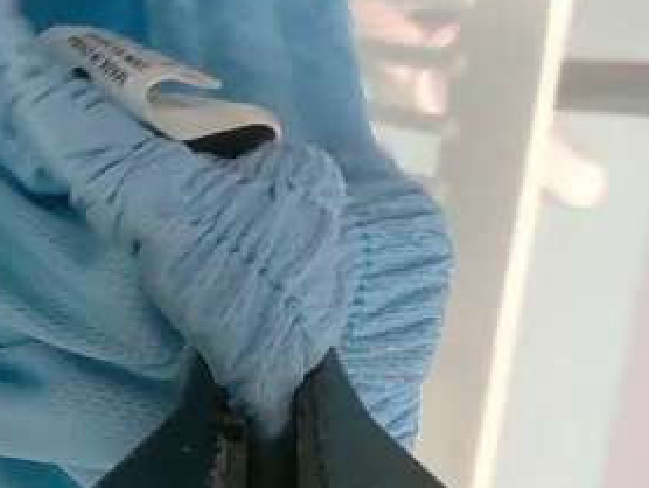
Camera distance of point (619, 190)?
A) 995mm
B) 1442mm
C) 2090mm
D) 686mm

D) 686mm

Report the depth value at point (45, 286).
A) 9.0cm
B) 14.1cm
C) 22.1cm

B) 14.1cm

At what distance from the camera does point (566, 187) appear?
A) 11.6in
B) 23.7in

B) 23.7in

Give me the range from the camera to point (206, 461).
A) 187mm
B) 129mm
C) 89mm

C) 89mm

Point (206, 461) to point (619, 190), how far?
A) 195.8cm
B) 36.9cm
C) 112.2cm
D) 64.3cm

D) 64.3cm

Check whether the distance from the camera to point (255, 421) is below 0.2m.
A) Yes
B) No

A) Yes

